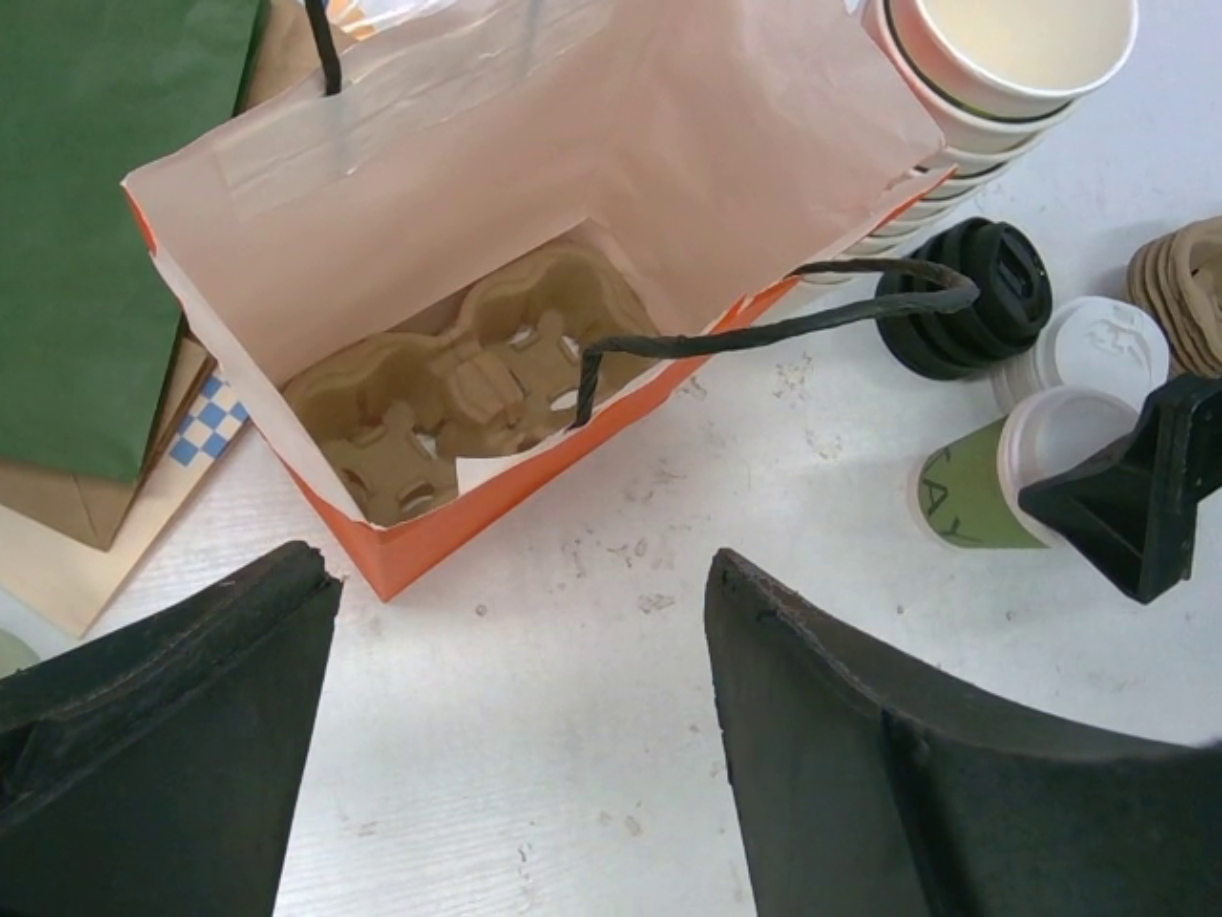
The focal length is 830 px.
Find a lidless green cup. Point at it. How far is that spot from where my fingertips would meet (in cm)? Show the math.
Where the fingertips would meet: at (511, 562), depth ≈ 14.9 cm
Lidless green cup: at (1070, 421), depth ≈ 42.3 cm
Forward = object depth - fingertip depth = 42.3 - 14.9 = 27.4 cm
Right of the fingertips ≈ 27.9 cm
Down from the fingertips ≈ -4.1 cm
Straight-line distance = √(forward² + right² + down²) = √(27.4² + 27.9² + (-4.1)²) = 39.3 cm
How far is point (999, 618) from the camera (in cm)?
52.1
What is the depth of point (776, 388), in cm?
52.4
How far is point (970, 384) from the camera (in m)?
0.552
